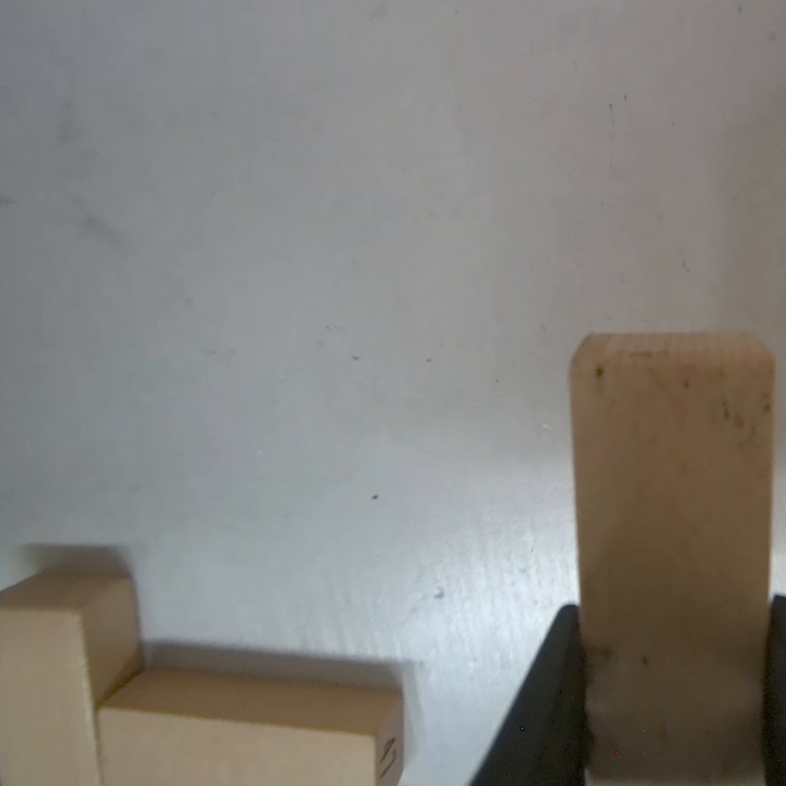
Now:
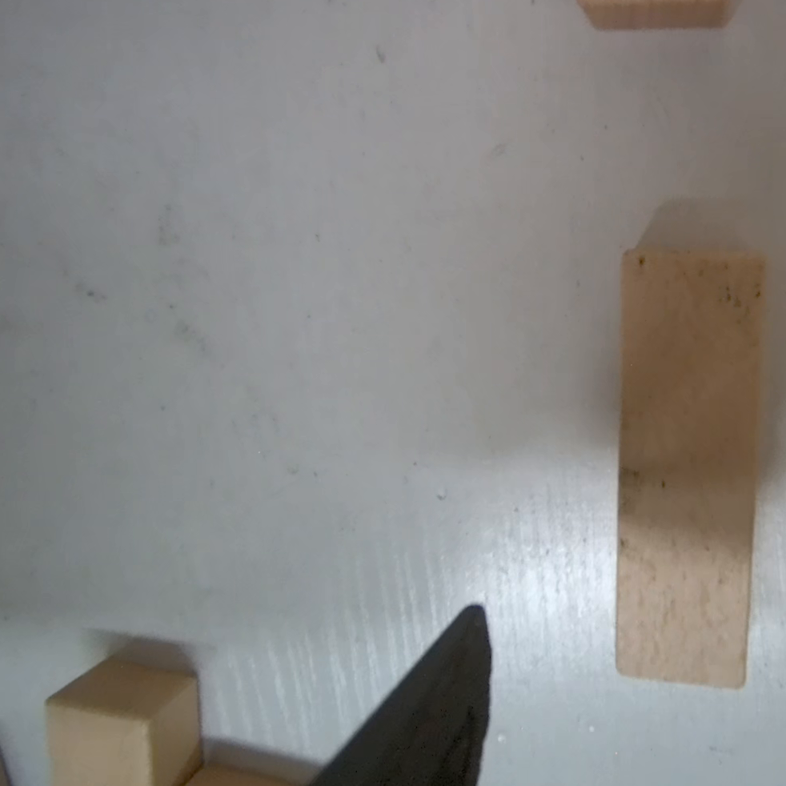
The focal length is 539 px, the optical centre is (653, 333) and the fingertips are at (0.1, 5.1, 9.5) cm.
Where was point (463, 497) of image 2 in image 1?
[376, 354]
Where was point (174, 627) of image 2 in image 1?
[104, 531]
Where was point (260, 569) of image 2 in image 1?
[187, 458]
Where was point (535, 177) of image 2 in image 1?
[415, 33]
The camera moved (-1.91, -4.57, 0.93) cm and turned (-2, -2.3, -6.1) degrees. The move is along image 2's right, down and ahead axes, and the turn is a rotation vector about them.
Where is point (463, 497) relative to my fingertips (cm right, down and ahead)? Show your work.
Same point in image 1: (376, 354)
Lens distortion: small
With the camera's turn undone = (376, 354) rotated by (2, 2.3, 6.1) degrees = (403, 307)
Parallax in y = 307 - 497 = -190 px
Pixels from centre = 307 - 333 = -26 px
Depth = (focal length * move down - pixels from centre * move ahead) / parallax = (539 * (-4.57) - (-26) * 0.93) / (-190) = (-2463.23 - (-24.18)) / (-190) = -2439.05 / (-190) = 12.8 cm
Right of the camera ~ -4.5 cm
Down from the camera ~ 3.6 cm
From the fingertips = (right, down, depth) - fingertips = (-4.5, 3.6, 12.8) - (0.1, 5.1, 9.5) = (-4.6, -1.5, 3.3) cm
Is that point where the fingertips would close? no
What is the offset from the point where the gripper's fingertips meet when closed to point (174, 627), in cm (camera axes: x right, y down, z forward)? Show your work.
Same point in image 1: (104, 531)
Lens distortion: small
With the camera's turn undone = (104, 531) rotated by (2, 2.3, 6.1) degrees = (136, 448)
Parallax in y = 448 - 627 = -179 px
Pixels from centre = 448 - 333 = 115 px
Depth = (focal length * move down - pixels from centre * move ahead) / parallax = (539 * (-4.57) - 115 * 0.93) / (-179) = (-2463.23 - 106.95) / (-179) = -2570.18 / (-179) = 14.4 cm
Right of the camera ~ -12.9 cm
Down from the camera ~ 7.4 cm
From the fingertips = (right, down, depth) - fingertips = (-12.9, 7.4, 14.4) - (0.1, 5.1, 9.5) = (-13.0, 2.3, 4.9) cm
Is that point where the fingertips would close? no
